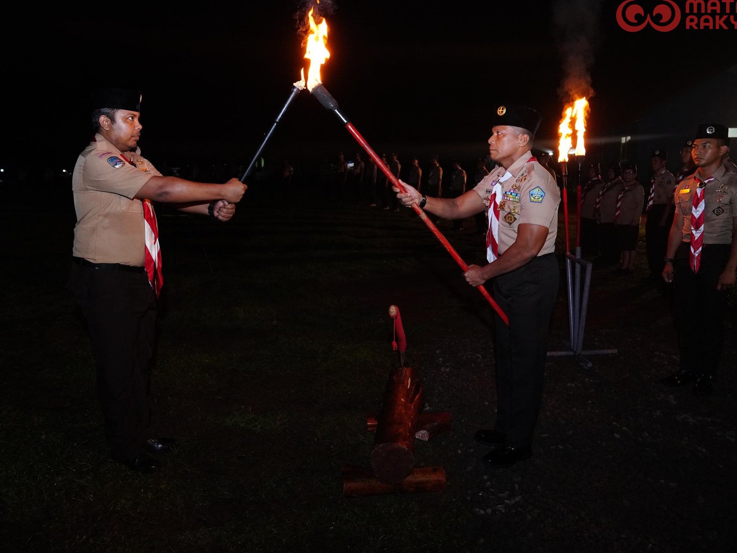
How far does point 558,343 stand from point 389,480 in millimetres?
4068

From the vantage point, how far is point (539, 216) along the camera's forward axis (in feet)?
12.4

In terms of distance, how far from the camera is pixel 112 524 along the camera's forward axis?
11.9 feet

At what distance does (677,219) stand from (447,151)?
51.3 m

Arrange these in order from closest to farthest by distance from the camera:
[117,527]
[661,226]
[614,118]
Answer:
1. [117,527]
2. [661,226]
3. [614,118]

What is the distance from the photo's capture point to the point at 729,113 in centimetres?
3223

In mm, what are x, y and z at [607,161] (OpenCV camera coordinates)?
(16734, -8069, 39709)

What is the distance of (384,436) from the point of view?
3925mm

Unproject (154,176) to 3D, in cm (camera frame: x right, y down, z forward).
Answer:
(-142, -67, 372)

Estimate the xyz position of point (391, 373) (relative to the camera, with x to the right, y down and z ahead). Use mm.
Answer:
(193, 830, 4817)

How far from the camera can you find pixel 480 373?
620 centimetres

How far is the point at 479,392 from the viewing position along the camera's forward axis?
5.70m

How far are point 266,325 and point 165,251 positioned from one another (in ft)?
23.2

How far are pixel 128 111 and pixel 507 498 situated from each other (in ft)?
12.1

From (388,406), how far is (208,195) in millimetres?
2064

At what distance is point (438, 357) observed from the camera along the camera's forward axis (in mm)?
6685

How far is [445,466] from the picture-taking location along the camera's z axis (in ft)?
14.3

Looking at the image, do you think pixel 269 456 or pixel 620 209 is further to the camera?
pixel 620 209

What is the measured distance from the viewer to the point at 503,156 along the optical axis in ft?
13.3

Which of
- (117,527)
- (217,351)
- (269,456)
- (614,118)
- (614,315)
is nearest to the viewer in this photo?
(117,527)

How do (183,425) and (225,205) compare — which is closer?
(225,205)

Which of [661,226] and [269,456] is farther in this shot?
[661,226]

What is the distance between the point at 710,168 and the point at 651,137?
107 ft
